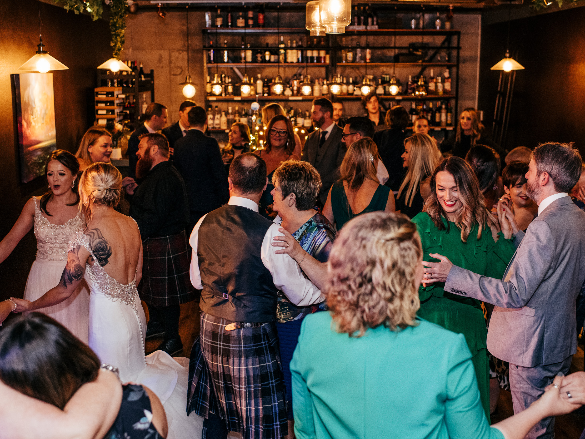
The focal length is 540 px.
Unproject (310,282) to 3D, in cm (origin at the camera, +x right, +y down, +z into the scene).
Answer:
(8, 29, 244)

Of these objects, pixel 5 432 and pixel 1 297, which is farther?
pixel 1 297

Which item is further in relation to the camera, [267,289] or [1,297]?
[1,297]

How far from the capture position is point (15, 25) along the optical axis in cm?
473

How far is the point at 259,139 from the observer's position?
6.46 meters

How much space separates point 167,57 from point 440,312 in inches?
307

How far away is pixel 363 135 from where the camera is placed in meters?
4.79

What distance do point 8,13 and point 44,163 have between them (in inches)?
56.1

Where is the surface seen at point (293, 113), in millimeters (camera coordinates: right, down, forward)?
(9, -1724, 8719)

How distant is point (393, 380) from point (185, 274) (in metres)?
3.08

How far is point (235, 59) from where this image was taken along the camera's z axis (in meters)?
8.67

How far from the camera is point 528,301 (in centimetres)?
230

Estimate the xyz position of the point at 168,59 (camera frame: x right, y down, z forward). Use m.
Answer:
(-2.08, -2.68, 9.02)

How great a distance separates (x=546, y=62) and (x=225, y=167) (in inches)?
167

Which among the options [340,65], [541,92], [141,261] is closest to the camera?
[141,261]

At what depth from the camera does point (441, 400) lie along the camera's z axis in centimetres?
129

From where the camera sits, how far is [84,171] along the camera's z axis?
275 cm

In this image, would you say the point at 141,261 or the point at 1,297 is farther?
the point at 1,297

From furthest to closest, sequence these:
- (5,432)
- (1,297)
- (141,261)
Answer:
(1,297)
(141,261)
(5,432)

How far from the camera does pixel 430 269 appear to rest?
2137 millimetres

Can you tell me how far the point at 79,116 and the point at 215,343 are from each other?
5.11 metres

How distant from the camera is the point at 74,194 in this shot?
137 inches

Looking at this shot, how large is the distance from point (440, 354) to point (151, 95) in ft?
27.1
